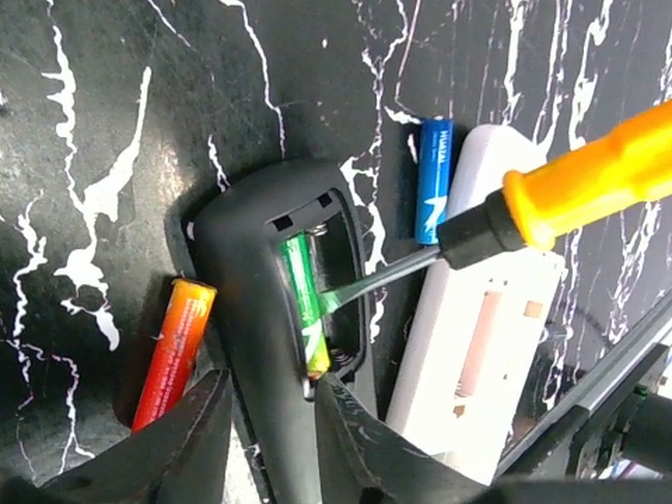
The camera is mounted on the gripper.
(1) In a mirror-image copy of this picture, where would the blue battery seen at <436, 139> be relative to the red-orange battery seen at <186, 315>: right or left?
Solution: left
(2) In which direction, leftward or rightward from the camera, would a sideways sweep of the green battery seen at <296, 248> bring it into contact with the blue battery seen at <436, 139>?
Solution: rightward
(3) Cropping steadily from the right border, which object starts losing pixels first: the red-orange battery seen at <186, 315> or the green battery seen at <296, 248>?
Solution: the green battery
